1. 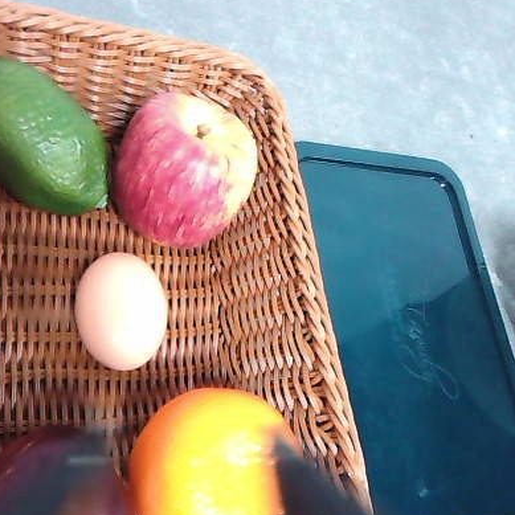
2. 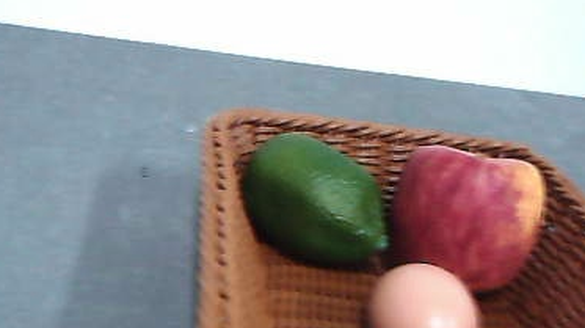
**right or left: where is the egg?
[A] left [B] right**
B

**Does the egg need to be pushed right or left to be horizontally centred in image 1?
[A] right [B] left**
A

